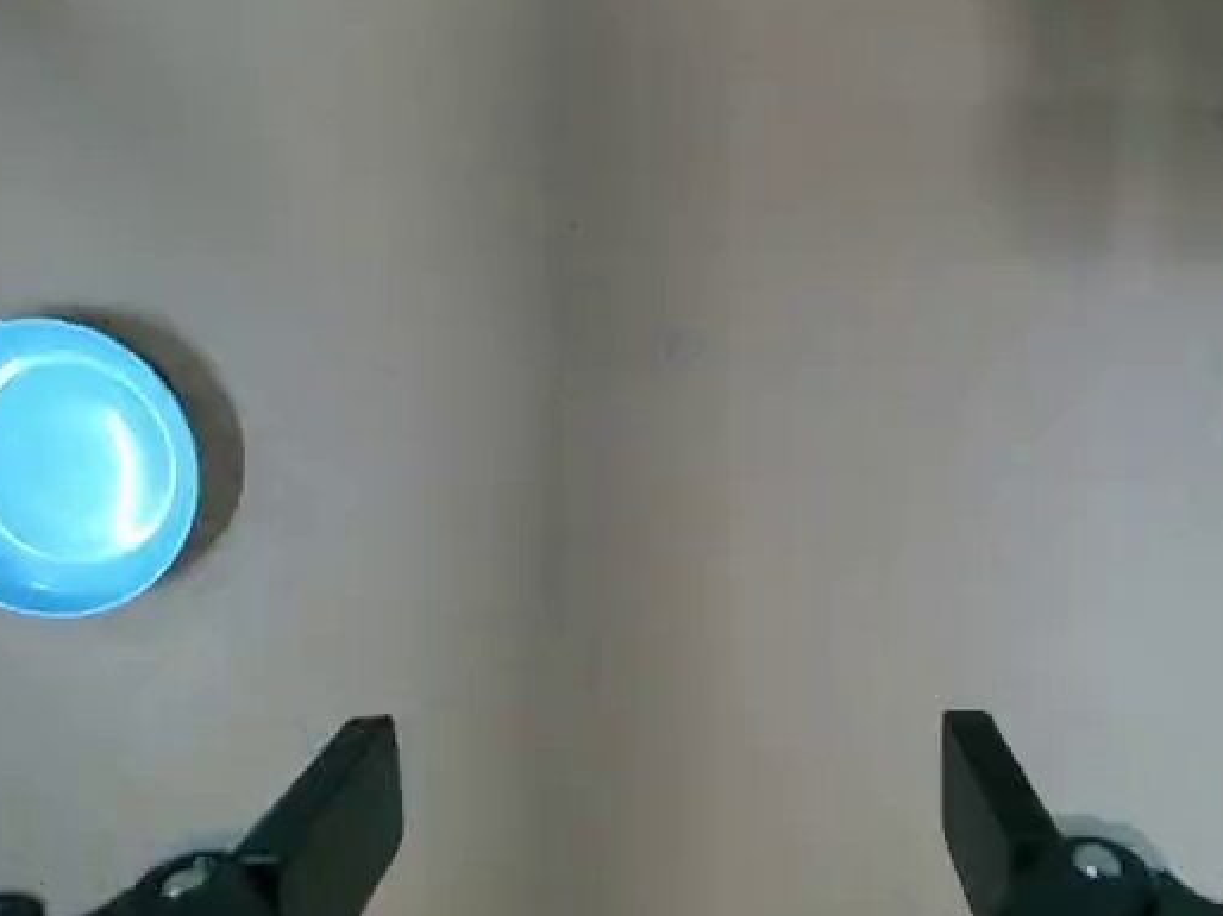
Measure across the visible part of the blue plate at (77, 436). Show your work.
True span ≈ 19.6 cm
Opposite edges: (82, 327), (82, 615)
Apparent span = 615 - 327 = 288 px
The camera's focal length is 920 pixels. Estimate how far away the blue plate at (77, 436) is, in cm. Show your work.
Depth = focal length · true span / apparent span = 920 · 19.6 / 288 = 62.6 cm
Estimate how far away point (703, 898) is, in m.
0.66
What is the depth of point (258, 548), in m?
0.63
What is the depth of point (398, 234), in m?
0.60
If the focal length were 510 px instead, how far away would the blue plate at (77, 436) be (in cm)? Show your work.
Depth = focal length · true span / apparent span = 510 · 19.6 / 288 = 34.7 cm
